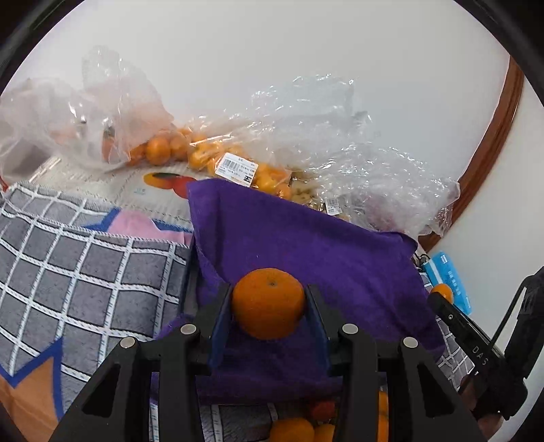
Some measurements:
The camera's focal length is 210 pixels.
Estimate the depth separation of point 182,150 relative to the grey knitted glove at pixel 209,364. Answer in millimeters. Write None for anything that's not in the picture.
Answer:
None
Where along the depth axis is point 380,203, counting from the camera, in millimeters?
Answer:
That's 305 millimetres.
